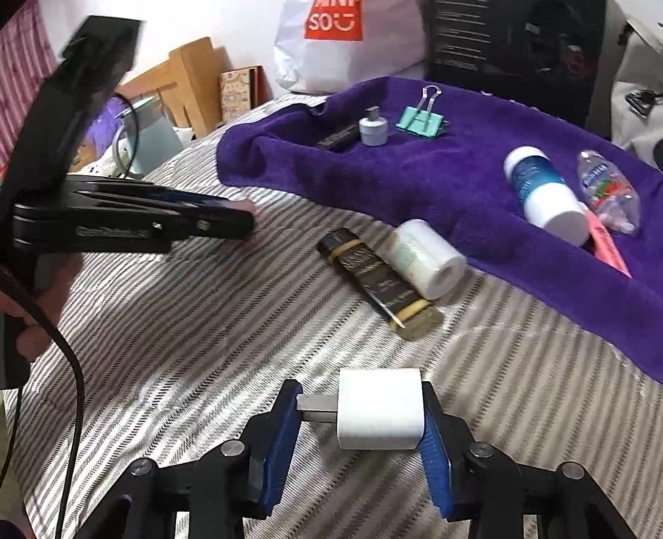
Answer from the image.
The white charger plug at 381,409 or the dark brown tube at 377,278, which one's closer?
the white charger plug
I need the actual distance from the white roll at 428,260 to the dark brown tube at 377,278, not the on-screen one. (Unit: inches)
1.1 inches
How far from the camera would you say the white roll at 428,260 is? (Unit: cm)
13.8 centimetres
